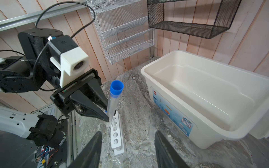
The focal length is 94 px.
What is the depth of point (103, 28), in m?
0.563
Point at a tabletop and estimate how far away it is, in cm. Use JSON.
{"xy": [140, 110], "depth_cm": 46.2}
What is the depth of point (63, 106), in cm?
17.9
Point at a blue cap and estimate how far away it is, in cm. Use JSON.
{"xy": [116, 87], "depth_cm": 11.5}
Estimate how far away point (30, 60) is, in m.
0.194
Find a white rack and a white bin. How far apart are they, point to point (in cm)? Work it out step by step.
White rack: at (118, 142), depth ≈ 33.4 cm
White bin: at (181, 116), depth ≈ 29.9 cm
Difference across the image ≈ 22.8 cm
Depth difference = 33.4 - 29.9 = 3.5 cm
Straight-line distance = √(difference across the image² + depth difference²) = √(22.8² + 3.5²) = 23.1 cm
